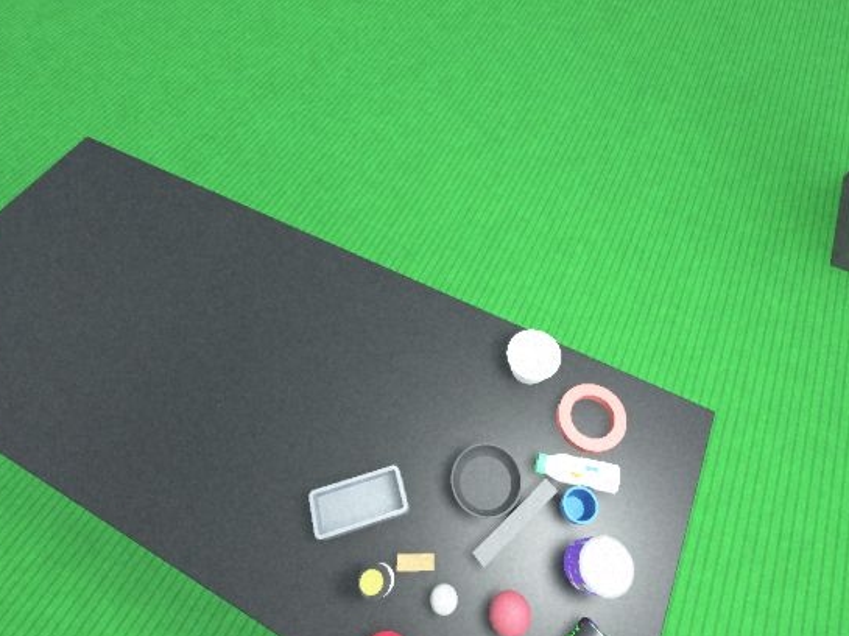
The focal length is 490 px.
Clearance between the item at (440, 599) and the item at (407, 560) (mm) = 20
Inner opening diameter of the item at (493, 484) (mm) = 107
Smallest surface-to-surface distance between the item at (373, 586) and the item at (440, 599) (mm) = 58
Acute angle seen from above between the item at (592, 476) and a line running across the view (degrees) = 13
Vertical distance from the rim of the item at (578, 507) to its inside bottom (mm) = 51
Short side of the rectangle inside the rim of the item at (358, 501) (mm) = 60
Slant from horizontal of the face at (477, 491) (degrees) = 0
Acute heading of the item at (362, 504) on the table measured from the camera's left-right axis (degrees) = 15
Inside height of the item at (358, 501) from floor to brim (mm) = 34
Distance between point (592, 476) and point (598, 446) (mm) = 58
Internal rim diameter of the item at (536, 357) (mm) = 84
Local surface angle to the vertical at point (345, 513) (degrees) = 90
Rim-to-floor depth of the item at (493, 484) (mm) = 31
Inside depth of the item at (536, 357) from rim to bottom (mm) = 59
